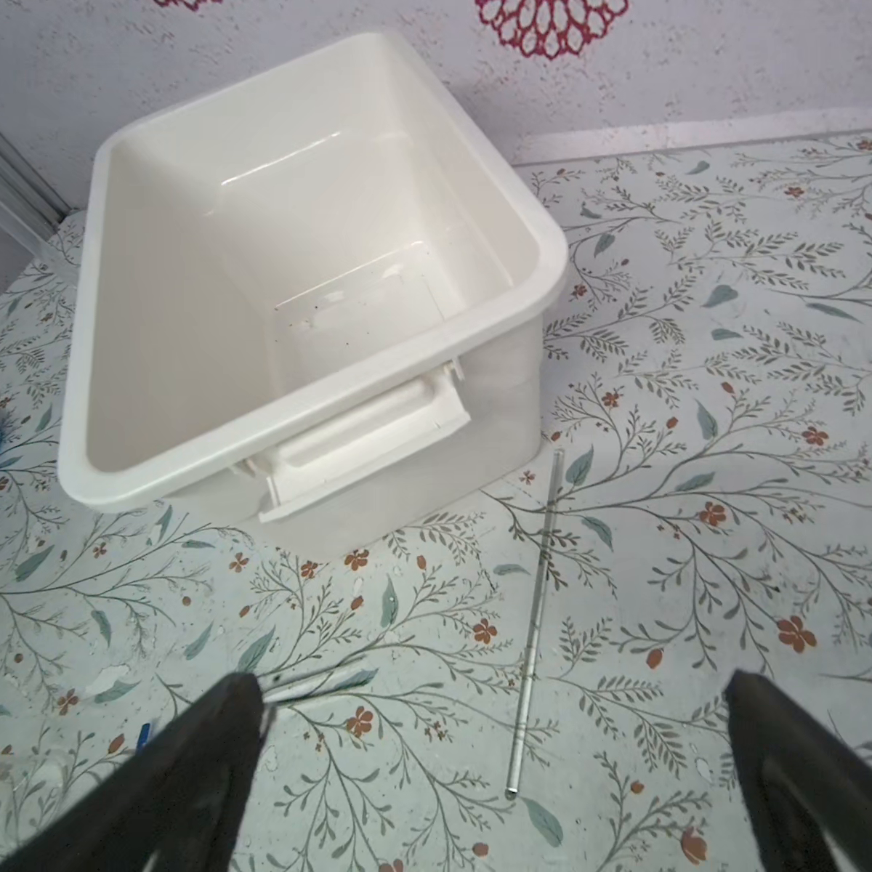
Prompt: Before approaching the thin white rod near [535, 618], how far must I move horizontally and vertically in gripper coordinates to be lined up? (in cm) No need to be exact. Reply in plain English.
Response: Aligning the claw with the thin white rod near [535, 618] in gripper coordinates takes 3 centimetres to the right and 15 centimetres down.

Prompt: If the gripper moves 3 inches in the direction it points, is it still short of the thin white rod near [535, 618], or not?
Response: yes

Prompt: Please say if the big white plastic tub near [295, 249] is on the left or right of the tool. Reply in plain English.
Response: Relative to the end effector, the big white plastic tub near [295, 249] falls on the left.

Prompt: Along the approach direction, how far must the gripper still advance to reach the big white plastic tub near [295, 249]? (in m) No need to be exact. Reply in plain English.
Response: Only counting the approach direction, the big white plastic tub near [295, 249] is forward of the fingertip plane by 0.41 metres.

